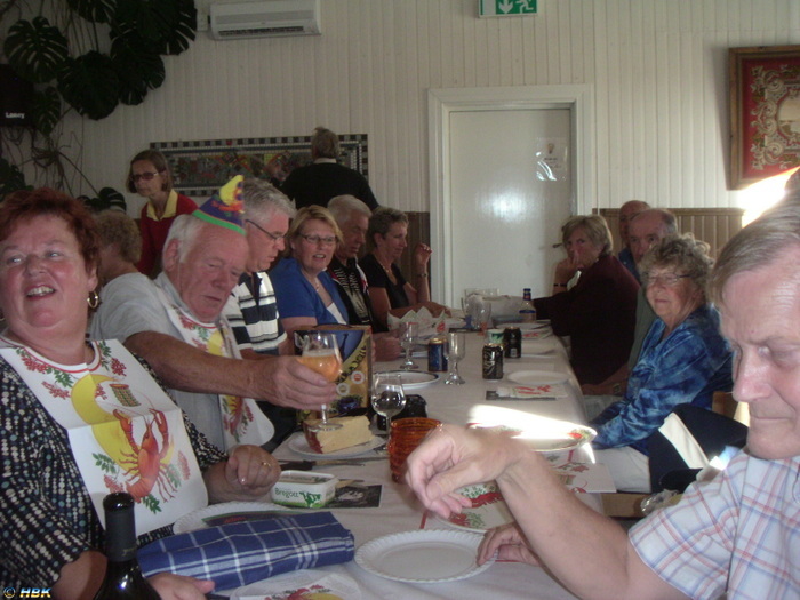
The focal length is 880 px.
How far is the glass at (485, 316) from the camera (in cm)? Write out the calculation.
Opposite edges: (485, 301), (485, 334)
True span ≈ 14.7 cm
Apparent span = 334 − 301 = 33 px
Depth = focal length × true span ÷ apparent span = 880 × 14.7 ÷ 33 = 392.0 cm
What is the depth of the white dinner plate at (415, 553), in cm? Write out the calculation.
Opposite edges: (363, 568), (492, 562)
True span ≈ 21.1 cm
Apparent span = √((492 − 363)² + (568 − 562)²) = 129 px
Depth = focal length × true span ÷ apparent span = 880 × 21.1 ÷ 129 = 143.9 cm
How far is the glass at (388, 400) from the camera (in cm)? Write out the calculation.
Opposite edges: (388, 372), (388, 434)
True span ≈ 15.1 cm
Apparent span = 434 − 372 = 62 px
Depth = focal length × true span ÷ apparent span = 880 × 15.1 ÷ 62 = 214.3 cm
